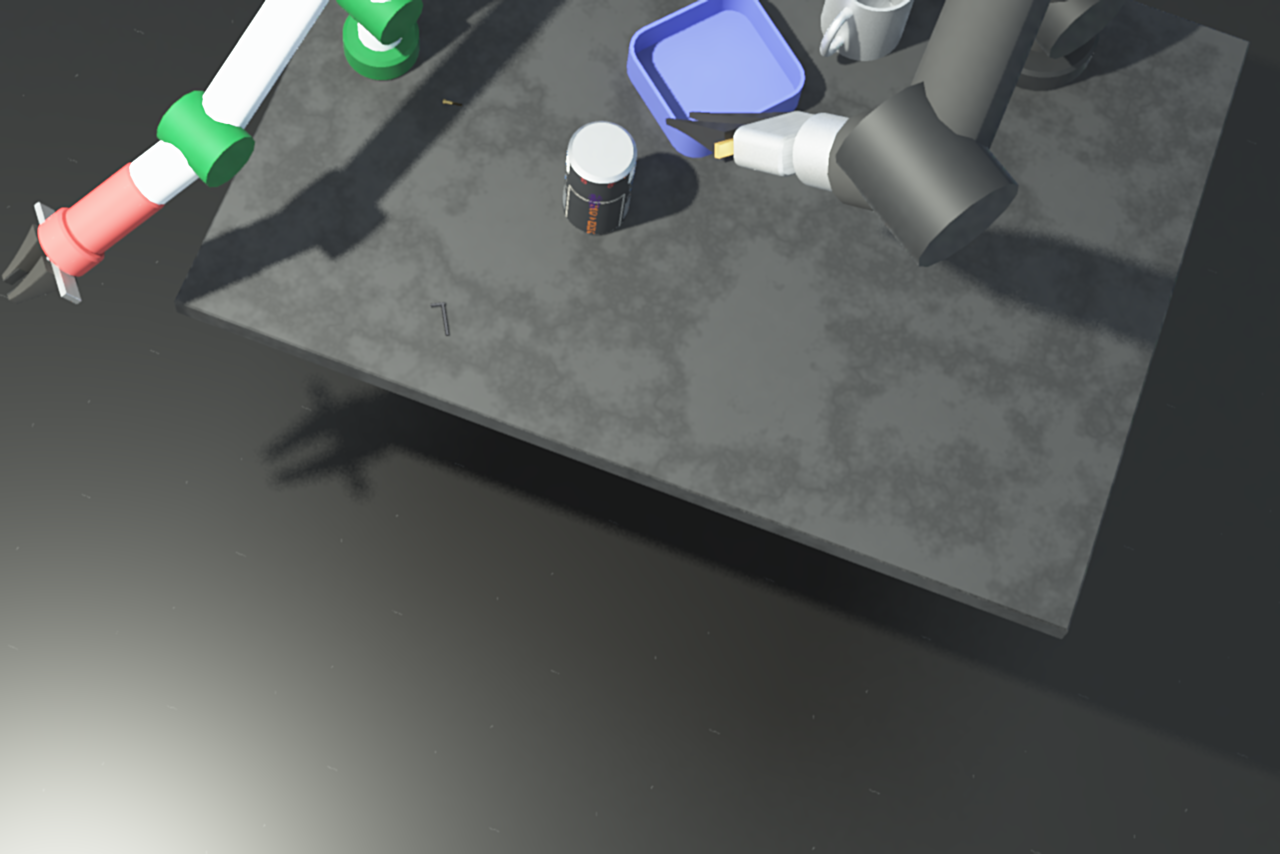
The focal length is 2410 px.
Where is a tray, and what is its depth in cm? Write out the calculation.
Location: (713, 65)
Endpoints: (648, 105), (781, 36)
Size in the image = √((781 - 648)² + (105 - 36)²) = 150 px
Real size ≈ 15.8 cm
Distance = focal length × real size / size in the image = 2410 × 15.8 / 150 = 253.9 cm
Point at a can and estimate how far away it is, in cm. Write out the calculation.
Location: (599, 177)
Endpoints: (566, 173), (632, 182)
Size in the image = √((632 - 566)² + (182 - 173)²) = 67 px
Real size ≈ 6.3 cm
Distance = focal length × real size / size in the image = 2410 × 6.3 / 67 = 226.6 cm
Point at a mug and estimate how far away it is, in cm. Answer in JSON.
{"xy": [863, 27], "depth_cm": 242.7}
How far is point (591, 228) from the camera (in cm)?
237.9
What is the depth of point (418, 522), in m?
2.922
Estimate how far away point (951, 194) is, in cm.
181.6
